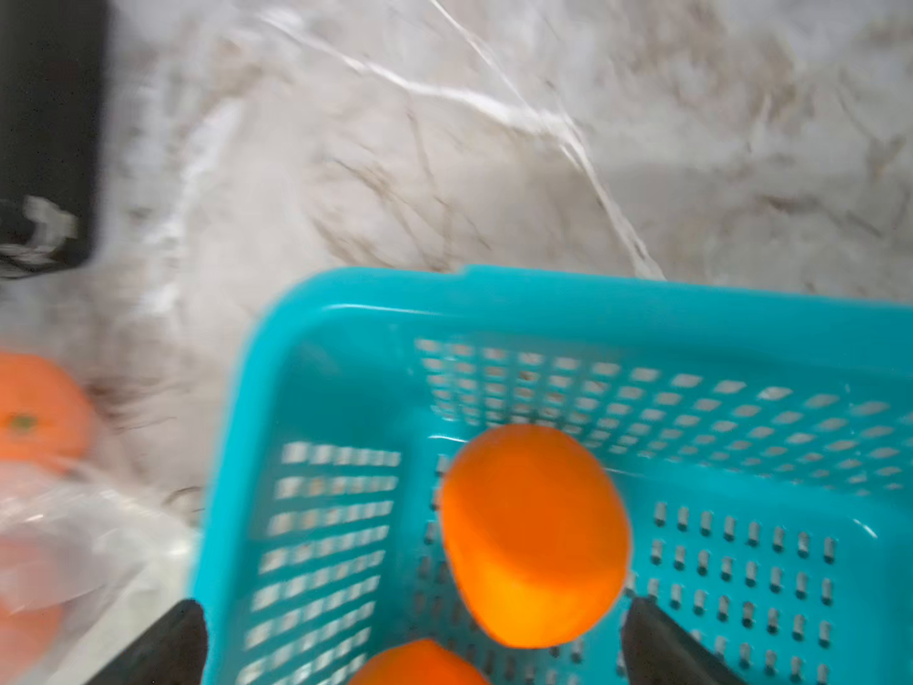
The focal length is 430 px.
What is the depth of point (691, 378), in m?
0.13
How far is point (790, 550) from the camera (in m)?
0.18
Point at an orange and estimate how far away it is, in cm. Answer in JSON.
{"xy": [535, 525], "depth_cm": 13.8}
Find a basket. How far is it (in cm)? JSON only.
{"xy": [811, 437], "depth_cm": 13.4}
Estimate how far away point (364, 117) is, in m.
0.26
